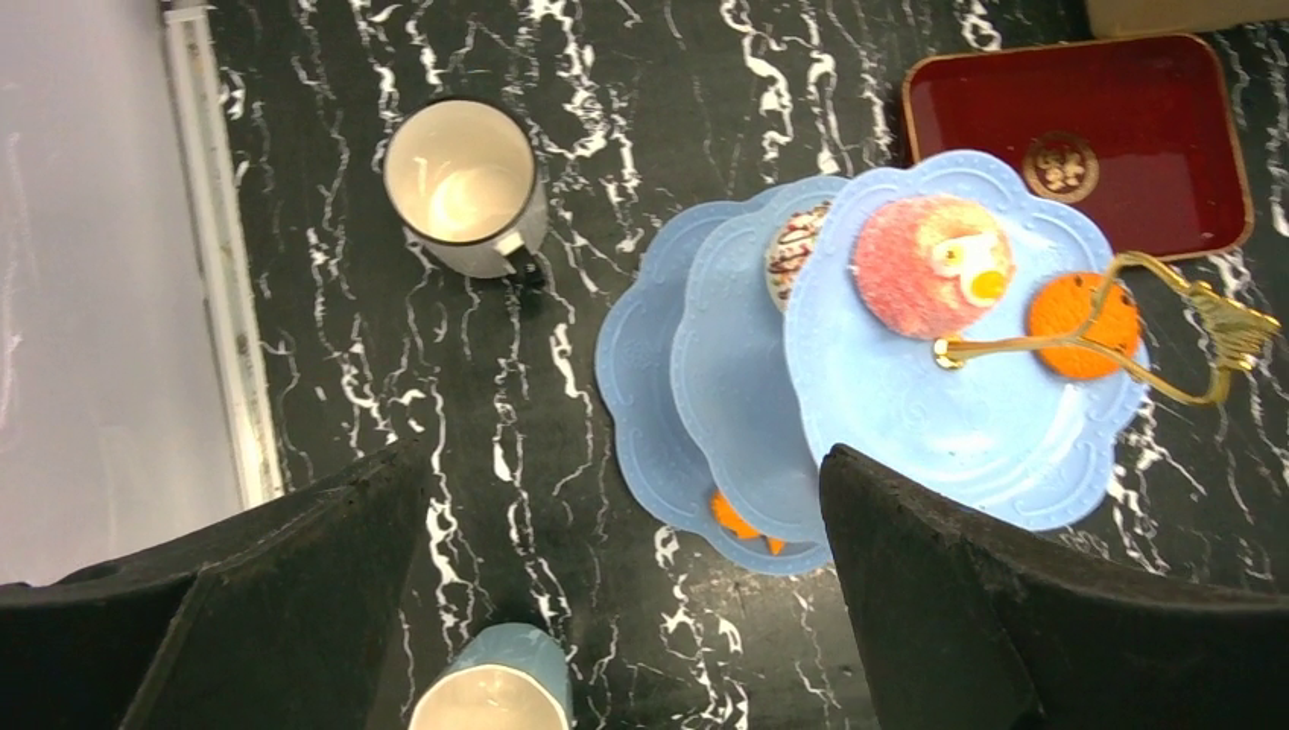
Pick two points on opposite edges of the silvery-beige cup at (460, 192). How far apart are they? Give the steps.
Physical span ≈ 8.7 cm
Edge pixels: (388, 192), (543, 192)
Span in pixels = 543 - 388 = 155 px
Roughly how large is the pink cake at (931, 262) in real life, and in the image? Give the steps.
Physical span ≈ 5.2 cm
Edge pixels: (915, 197), (949, 333)
Span in pixels = √((949 - 915)² + (333 - 197)²) = 140 px
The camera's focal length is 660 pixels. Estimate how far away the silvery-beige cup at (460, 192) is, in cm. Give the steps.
Depth = focal length · physical span / span in pixels = 660 · 8.7 / 155 = 37.0 cm
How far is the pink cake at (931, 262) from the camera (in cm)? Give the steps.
Depth = focal length · physical span / span in pixels = 660 · 5.2 / 140 = 24.5 cm
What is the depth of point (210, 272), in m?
0.473
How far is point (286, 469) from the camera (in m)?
0.445
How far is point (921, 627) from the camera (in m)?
0.097
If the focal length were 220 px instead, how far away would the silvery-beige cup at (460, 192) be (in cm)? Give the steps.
Depth = focal length · physical span / span in pixels = 220 · 8.7 / 155 = 12.3 cm
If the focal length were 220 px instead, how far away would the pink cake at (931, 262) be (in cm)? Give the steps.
Depth = focal length · physical span / span in pixels = 220 · 5.2 / 140 = 8.2 cm
